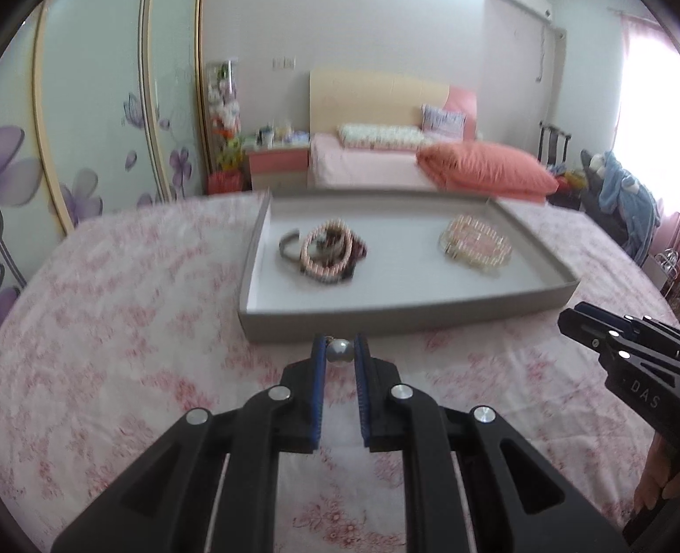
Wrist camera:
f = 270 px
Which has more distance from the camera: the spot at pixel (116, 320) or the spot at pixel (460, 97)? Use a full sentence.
Between the spot at pixel (116, 320) and the spot at pixel (460, 97), the one that lies farther from the camera is the spot at pixel (460, 97).
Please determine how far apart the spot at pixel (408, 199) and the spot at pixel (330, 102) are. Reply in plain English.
Straight-line distance, the spot at pixel (408, 199) to the spot at pixel (330, 102): 191 cm.
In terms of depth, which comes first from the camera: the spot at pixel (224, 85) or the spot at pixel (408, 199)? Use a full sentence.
From the camera's viewpoint, the closer of the spot at pixel (224, 85) and the spot at pixel (408, 199) is the spot at pixel (408, 199).
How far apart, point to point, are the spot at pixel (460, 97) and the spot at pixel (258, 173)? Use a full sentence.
The spot at pixel (460, 97) and the spot at pixel (258, 173) are 186 cm apart.
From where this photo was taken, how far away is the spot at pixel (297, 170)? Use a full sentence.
The depth of the spot at pixel (297, 170) is 185 cm.
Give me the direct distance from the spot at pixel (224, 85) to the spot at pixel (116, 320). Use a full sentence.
The real-world distance between the spot at pixel (224, 85) and the spot at pixel (116, 320) is approximately 200 cm.
